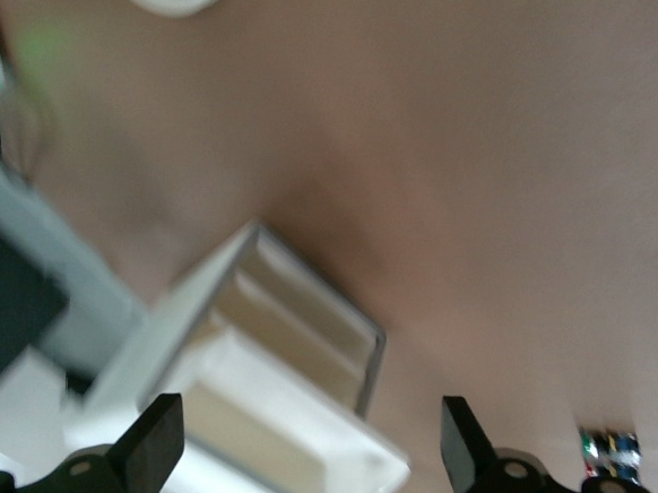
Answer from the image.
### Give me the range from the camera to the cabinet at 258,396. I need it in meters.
Approximately 0.48 m.

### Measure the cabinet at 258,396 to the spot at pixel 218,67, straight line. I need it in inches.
It comes to 14 in.

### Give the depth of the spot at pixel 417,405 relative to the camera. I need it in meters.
Around 0.82 m.

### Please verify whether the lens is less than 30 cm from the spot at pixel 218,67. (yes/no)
no

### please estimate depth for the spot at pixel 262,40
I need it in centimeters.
44 cm from the camera.

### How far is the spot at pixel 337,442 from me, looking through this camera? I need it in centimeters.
It's roughly 51 cm from the lens.

